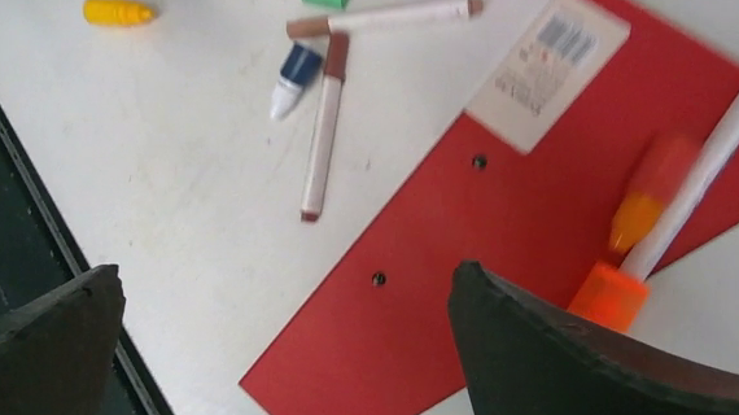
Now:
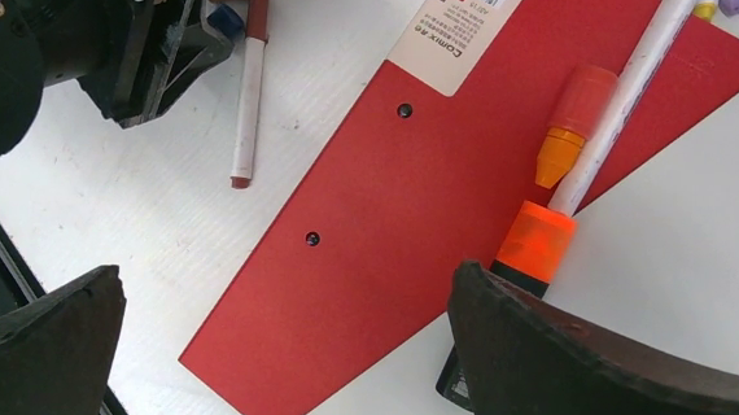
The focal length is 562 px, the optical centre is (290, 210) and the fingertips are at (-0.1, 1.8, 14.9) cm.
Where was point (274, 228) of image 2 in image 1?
[341, 265]
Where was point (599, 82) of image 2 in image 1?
[681, 150]
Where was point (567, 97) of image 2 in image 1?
[647, 163]
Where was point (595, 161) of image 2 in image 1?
[672, 228]
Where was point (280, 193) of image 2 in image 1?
[349, 232]
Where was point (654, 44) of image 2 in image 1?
out of view
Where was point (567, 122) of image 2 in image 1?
[646, 187]
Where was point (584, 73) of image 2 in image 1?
[666, 140]
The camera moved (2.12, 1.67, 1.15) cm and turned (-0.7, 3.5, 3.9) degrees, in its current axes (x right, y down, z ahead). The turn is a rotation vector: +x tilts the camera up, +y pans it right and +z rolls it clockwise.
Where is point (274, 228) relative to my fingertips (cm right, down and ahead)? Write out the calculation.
Match in image 1: (341, 265)
Lens distortion: small
Corrected for the turn = (341, 265) rotated by (0.7, -3.5, -3.9) degrees = (310, 255)
Disparity in x = 310 - 274 = 36 px
Pixels from centre = 310 - 290 = 20 px
Depth = (focal length × move right - pixels from centre × move ahead) / disparity = (562 × 2.12 - 20 × 1.15) / 36 = (1191.44 - 23) / 36 = 1168.44 / 36 = 32.5 cm
Right of the camera = (x - centre x) × depth / focal length = (274 - 290) × 32.5 / 562 = -0.9 cm
Down from the camera = (y - centre y) × depth / focal length = (228 - 210) × 32.5 / 562 = 1.0 cm
From the fingertips = (right, down, depth) - fingertips = (-0.9, 1.0, 32.5) - (-0.1, 1.8, 14.9) = (-0.8, -0.8, 17.6) cm
Between the fingers? no
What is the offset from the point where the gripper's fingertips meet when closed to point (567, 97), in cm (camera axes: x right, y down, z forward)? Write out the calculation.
Match in image 1: (647, 163)
Lens distortion: small
Corrected for the turn = (647, 163) rotated by (0.7, -3.5, -3.9) degrees = (597, 136)
Disparity in y = 136 - 97 = 39 px
Pixels from centre = 136 - 210 = -74 px
Depth = (focal length × move down - pixels from centre × move ahead) / disparity = (562 × 1.67 - (-74) × 1.15) / 39 = (938.54 - (-85.1)) / 39 = 1023.64 / 39 = 26.2 cm
Right of the camera = (x - centre x) × depth / focal length = (567 - 290) × 26.2 / 562 = 12.9 cm
Down from the camera = (y - centre y) × depth / focal length = (97 - 210) × 26.2 / 562 = -5.3 cm
From the fingertips = (right, down, depth) - fingertips = (12.9, -5.3, 26.2) - (-0.1, 1.8, 14.9) = (13.0, -7.1, 11.3) cm
Between the fingers? no
